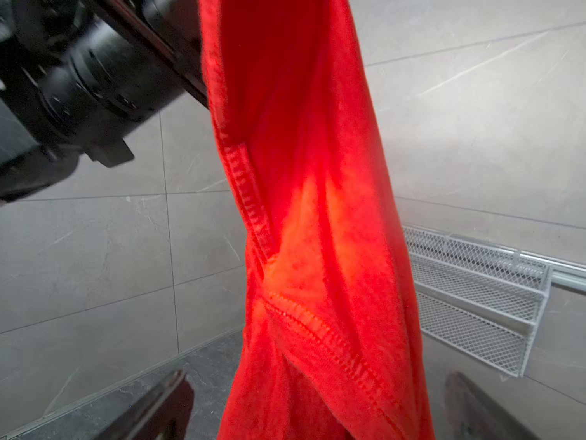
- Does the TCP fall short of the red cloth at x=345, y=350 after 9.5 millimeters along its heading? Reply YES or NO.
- YES
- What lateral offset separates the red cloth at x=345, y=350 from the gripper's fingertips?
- 1.3 centimeters right
